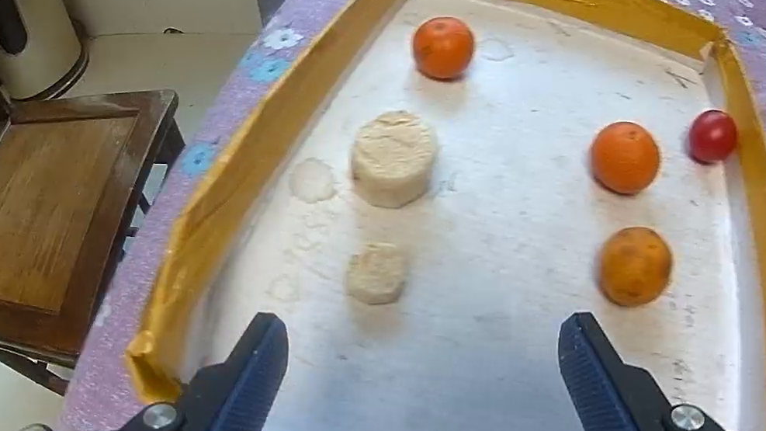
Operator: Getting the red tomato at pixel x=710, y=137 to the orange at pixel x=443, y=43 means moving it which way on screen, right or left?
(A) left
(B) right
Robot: (A) left
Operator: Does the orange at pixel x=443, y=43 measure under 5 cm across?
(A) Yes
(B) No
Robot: (A) Yes
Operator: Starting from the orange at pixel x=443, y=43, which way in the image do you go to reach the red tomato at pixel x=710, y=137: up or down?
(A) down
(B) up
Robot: (A) down
